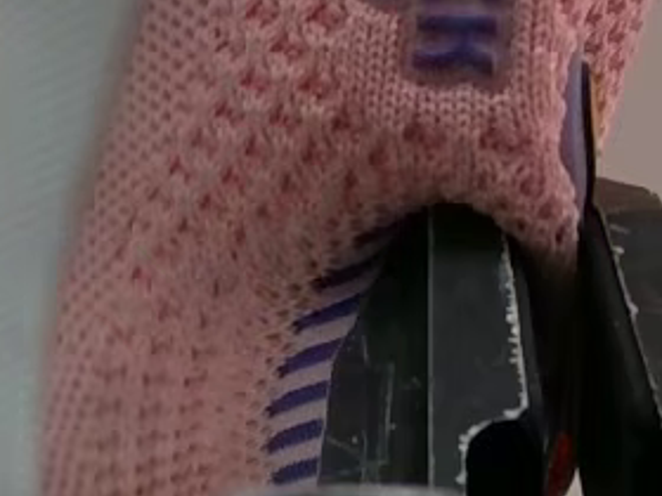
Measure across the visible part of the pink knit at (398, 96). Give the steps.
True size ≈ 3.7 cm
Edges: (147, 5), (558, 154)
Size in the image = √((558 − 147)² + (154 − 5)²) = 437 px
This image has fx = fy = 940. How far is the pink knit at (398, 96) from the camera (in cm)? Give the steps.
Depth = focal length × true size / size in the image = 940 × 3.7 / 437 = 8.0 cm
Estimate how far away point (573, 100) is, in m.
0.078
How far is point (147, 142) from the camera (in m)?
0.082
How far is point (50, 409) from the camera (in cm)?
9.1
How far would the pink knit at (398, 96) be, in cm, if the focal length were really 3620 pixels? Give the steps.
Depth = focal length × true size / size in the image = 3620 × 3.7 / 437 = 30.6 cm
